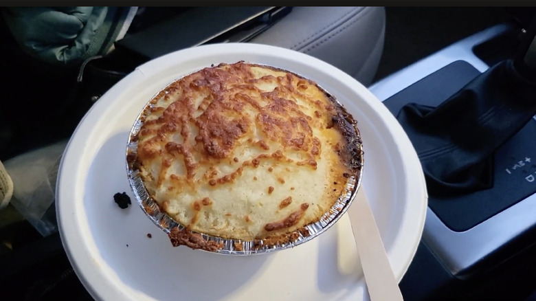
Wider than 6 centimetres? I mean the golden brown crust near <249, 148>. Yes or no?
yes
How wide should I open the fingers to get around the aluminum foil pan (centimetres)? Leave out the unit.
12.2
Distance, the golden brown crust near <249, 148> to the aluminum foil pan near <238, 243> (centimetres)? Leave out the unit.
5.6
